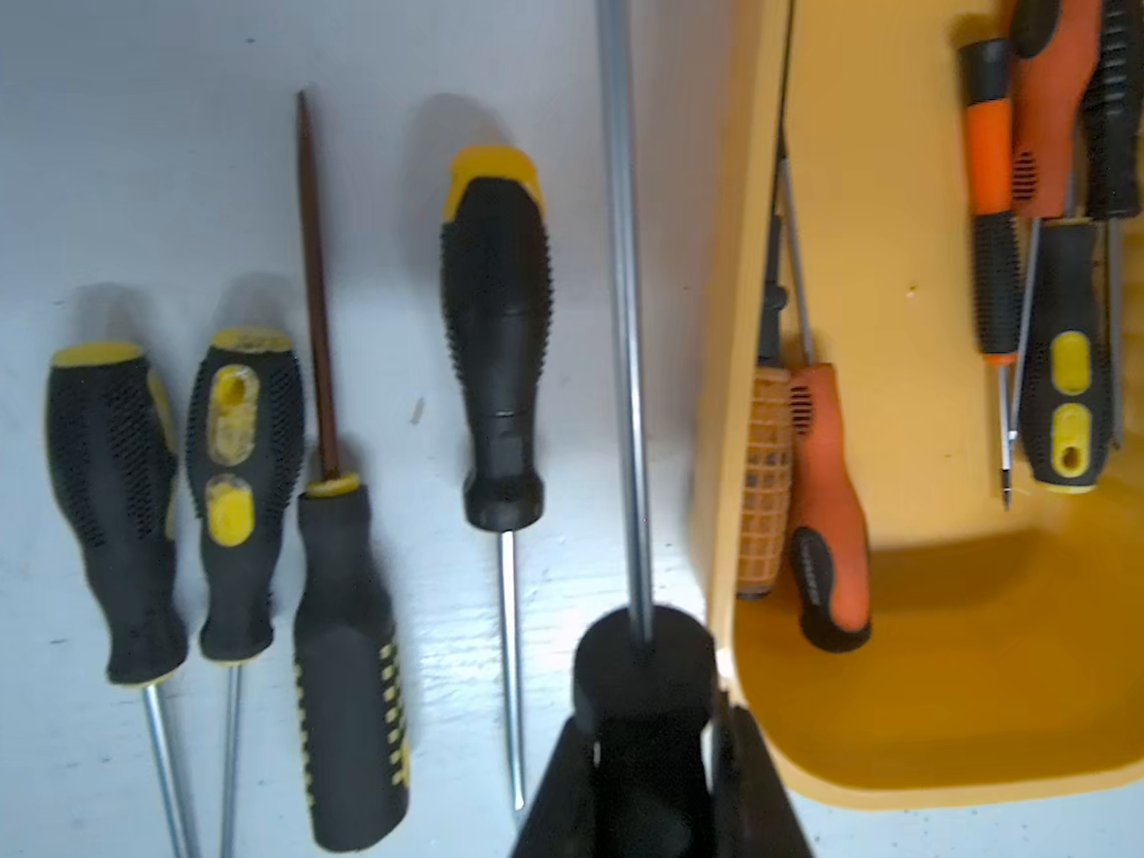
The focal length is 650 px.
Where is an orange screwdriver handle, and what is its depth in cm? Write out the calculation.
Pixel: (827, 532)
Edges: (819, 364), (831, 651)
Size in the image = √((831 − 819)² + (651 − 364)²) = 287 px
Physical size ≈ 8.2 cm
Depth = focal length × physical size / size in the image = 650 × 8.2 / 287 = 18.6 cm
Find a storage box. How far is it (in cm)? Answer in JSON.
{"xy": [1060, 653], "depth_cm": 20.5}
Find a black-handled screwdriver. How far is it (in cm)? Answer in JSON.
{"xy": [109, 411], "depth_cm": 15.3}
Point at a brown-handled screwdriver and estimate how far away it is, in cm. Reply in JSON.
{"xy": [348, 685], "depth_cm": 17.0}
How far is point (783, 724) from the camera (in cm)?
16.8
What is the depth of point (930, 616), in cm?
22.6
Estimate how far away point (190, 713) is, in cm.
18.7
